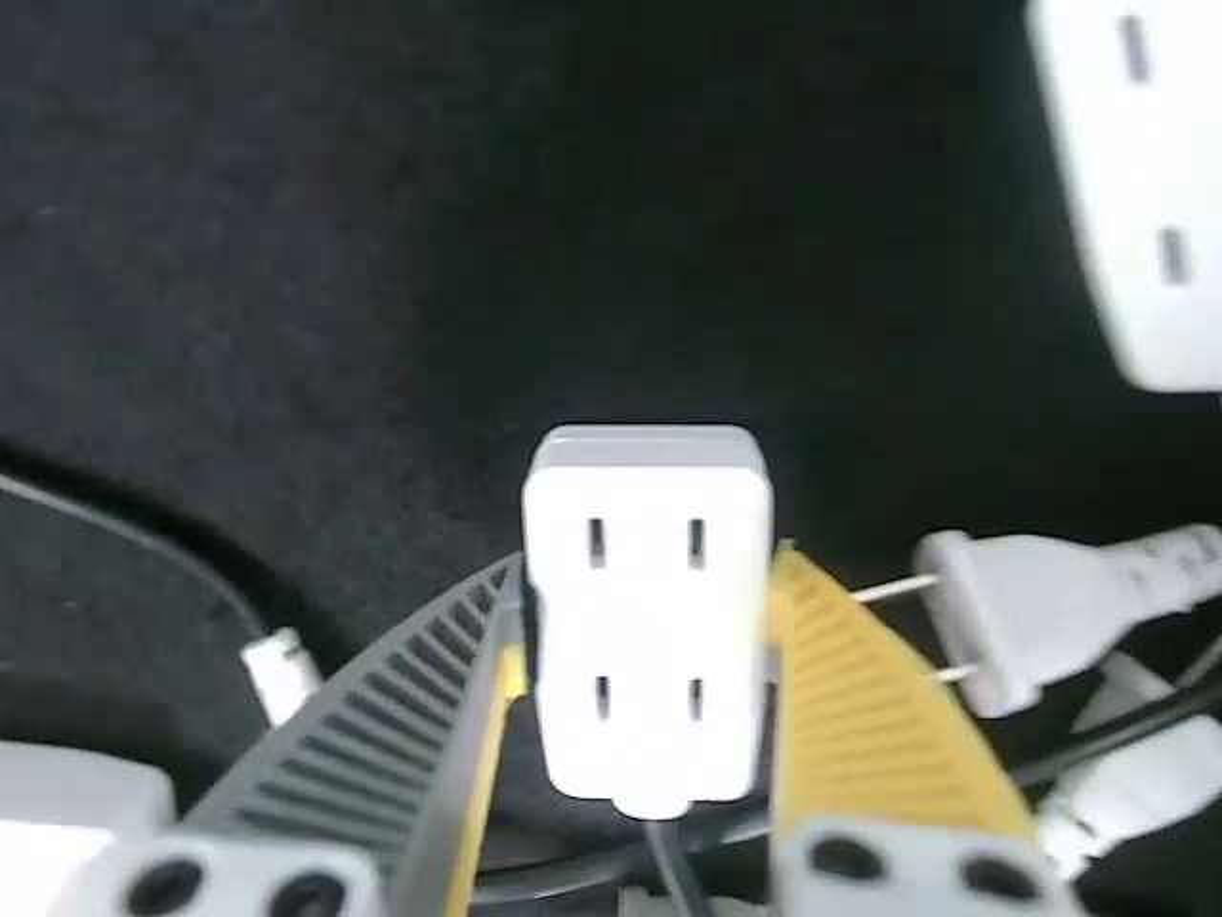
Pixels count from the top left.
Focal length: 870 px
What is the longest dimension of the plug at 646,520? About 2.1 inches
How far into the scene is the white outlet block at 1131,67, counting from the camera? About 3.4 inches
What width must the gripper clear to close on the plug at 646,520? About 1.1 inches
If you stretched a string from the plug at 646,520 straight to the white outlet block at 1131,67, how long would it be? About 2.7 inches
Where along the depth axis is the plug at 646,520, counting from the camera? About 4.1 inches
